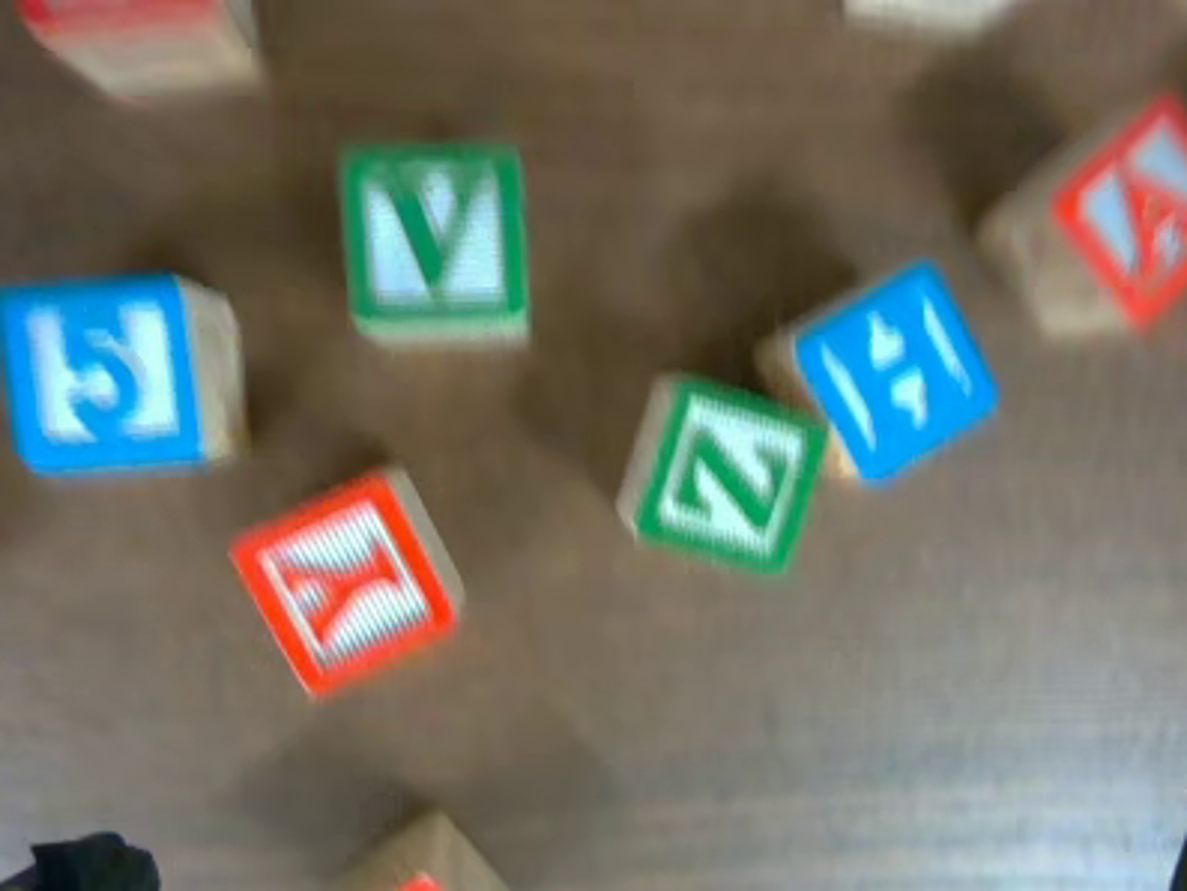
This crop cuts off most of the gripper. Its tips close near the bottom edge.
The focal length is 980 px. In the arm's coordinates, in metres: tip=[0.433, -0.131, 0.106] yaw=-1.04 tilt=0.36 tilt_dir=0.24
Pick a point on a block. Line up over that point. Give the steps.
Block: at (118, 345)
Spot straight below the gripper: (572, 639)
Gap right in the image ≈ -0.079 m
Gap up in the image ≈ 0.058 m
Image right, in the arm's axes = (cos(yaw), sin(yaw)) = (cos(-1.04), sin(-1.04)) = (0.506, -0.862)
Image up, in the arm's axes = (-sin(yaw), cos(yaw)) = (0.862, 0.506)
Move = gap right × image right + gap up × image up = -0.079 × (0.506, -0.862) + 0.058 × (0.862, 0.506) = (0.010, 0.097) m
Goal = tip + move = (0.433, -0.131) + (0.010, 0.097) = (0.443, -0.034) m
Length of the move = √(0.010² + 0.097²) = 0.098 m
Lined up before the move (within 0.02 m)? 0.098 ≥ 0.02, so no
